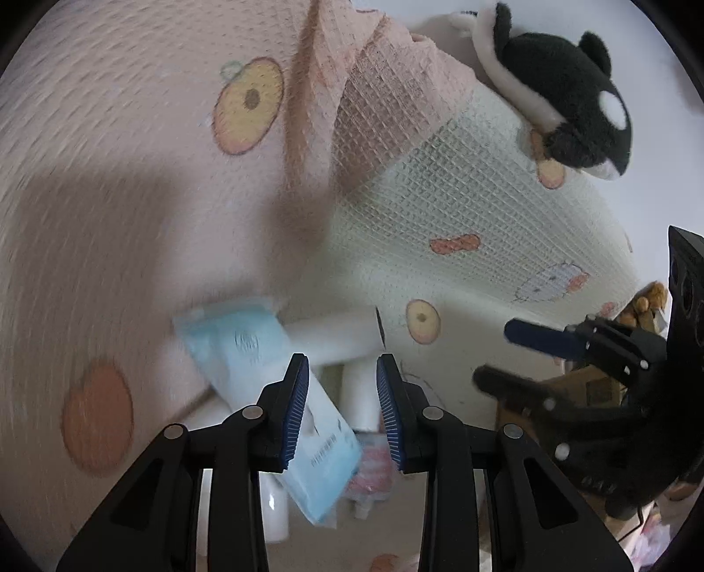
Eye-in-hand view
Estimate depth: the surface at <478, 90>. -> 15.6 centimetres
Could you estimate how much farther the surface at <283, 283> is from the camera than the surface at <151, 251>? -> 14.7 centimetres
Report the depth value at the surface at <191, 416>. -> 17.0 centimetres
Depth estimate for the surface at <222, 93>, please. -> 12.3 centimetres
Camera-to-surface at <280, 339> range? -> 20.7 centimetres
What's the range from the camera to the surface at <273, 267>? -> 25.1 centimetres
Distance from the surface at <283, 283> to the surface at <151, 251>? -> 15.5 centimetres
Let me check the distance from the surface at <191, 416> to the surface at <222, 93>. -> 23.1 centimetres
